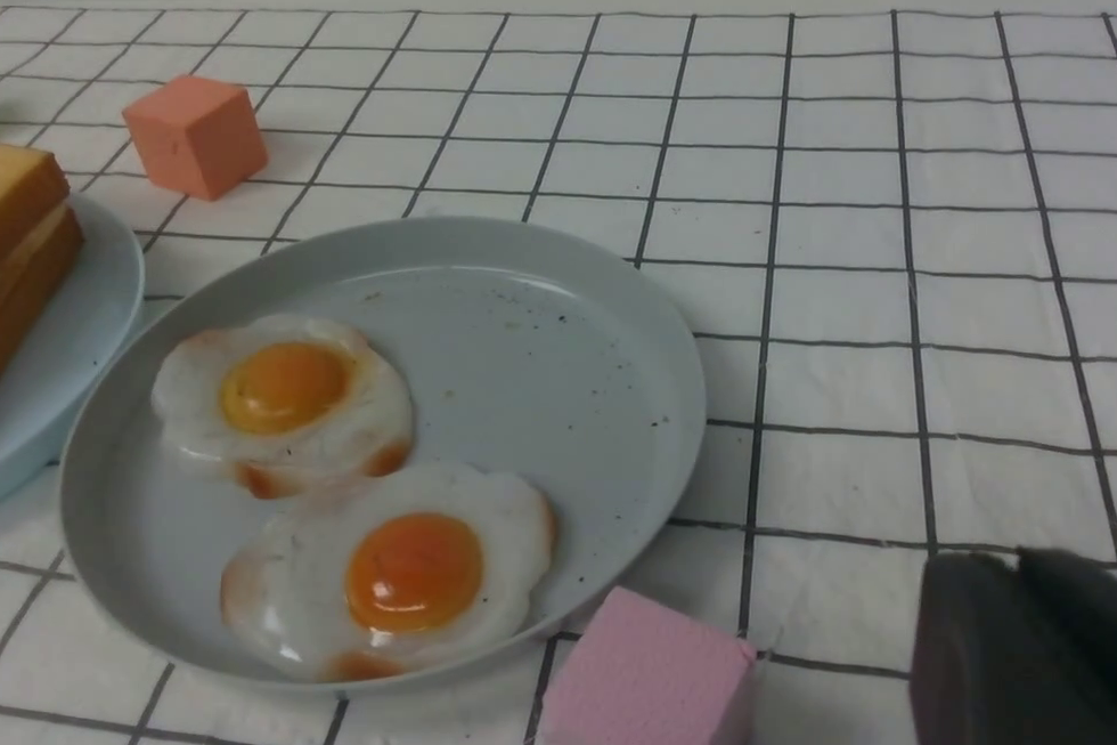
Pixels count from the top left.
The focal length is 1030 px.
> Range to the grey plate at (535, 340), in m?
0.348 metres
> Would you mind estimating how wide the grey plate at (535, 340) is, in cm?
18.8 centimetres
